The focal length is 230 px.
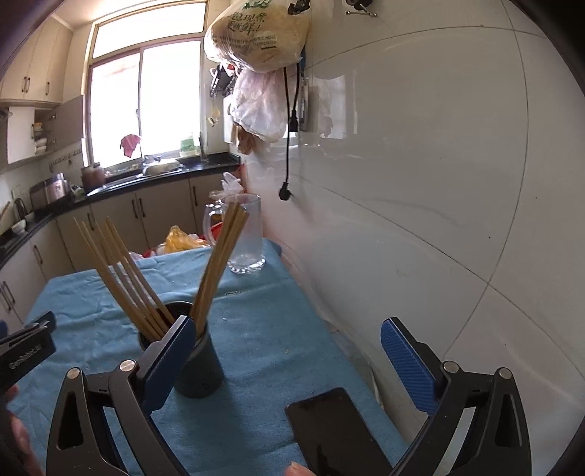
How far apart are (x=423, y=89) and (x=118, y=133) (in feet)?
7.091

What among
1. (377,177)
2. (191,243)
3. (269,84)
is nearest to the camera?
(377,177)

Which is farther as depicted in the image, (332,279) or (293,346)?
(332,279)

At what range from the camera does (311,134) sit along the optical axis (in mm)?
476

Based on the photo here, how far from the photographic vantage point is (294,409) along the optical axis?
211mm

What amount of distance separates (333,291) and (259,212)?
0.262 m

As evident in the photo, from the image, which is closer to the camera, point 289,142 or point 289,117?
point 289,117

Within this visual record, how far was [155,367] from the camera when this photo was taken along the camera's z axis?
0.067 metres

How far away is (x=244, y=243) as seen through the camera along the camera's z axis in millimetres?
434

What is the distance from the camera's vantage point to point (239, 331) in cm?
32.5

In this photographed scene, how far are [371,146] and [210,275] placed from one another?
0.307 m

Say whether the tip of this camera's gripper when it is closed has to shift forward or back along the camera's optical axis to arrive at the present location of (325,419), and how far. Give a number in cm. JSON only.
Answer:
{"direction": "forward", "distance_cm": 6.9}

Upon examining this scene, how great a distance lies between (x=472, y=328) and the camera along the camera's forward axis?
0.197 m

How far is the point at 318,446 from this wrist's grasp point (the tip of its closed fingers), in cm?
17.3

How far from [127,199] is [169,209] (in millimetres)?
305

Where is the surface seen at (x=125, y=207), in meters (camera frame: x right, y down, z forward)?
(-1.037, -0.298, 1.142)

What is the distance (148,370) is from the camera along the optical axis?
63mm

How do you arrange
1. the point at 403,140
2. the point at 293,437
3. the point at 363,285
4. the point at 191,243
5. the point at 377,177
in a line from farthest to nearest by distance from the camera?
1. the point at 191,243
2. the point at 363,285
3. the point at 377,177
4. the point at 403,140
5. the point at 293,437

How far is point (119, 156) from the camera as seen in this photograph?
4.657 feet

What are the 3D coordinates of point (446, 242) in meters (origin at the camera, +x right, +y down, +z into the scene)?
(0.197, -0.014, 0.229)

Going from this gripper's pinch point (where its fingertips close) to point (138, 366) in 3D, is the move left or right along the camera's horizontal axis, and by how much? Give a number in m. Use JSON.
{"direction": "left", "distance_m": 0.058}

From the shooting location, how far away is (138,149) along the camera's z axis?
56.10 inches

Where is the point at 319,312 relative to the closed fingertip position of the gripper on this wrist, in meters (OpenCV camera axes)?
(0.090, 0.133, 0.506)

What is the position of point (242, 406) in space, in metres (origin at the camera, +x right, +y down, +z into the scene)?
(-0.055, 0.182, 0.219)

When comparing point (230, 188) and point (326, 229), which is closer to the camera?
point (326, 229)

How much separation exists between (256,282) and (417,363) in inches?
14.89

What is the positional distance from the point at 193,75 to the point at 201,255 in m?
1.816
